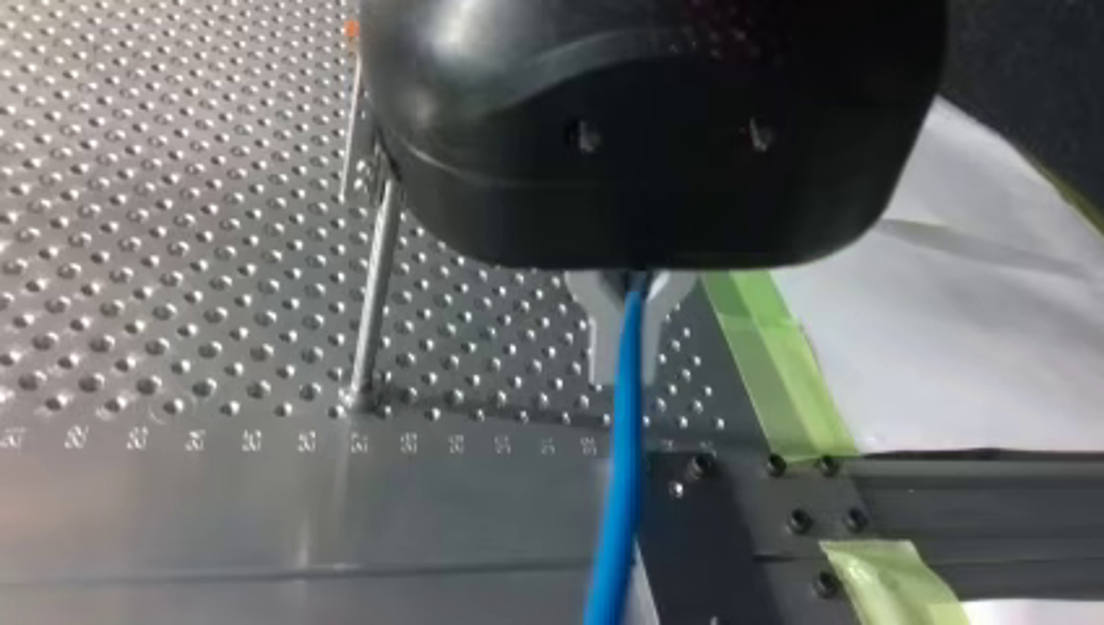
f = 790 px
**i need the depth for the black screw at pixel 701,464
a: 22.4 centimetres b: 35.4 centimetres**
b: 35.4 centimetres

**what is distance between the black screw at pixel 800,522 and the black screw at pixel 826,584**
2.9 centimetres.

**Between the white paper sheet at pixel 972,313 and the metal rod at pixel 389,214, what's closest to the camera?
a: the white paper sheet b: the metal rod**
b: the metal rod

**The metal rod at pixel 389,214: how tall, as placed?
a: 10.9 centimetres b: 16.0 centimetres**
a: 10.9 centimetres

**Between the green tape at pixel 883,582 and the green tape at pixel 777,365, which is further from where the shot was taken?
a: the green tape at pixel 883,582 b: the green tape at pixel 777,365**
b: the green tape at pixel 777,365

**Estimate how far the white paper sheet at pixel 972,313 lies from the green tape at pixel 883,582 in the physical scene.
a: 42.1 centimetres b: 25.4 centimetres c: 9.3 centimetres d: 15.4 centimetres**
b: 25.4 centimetres

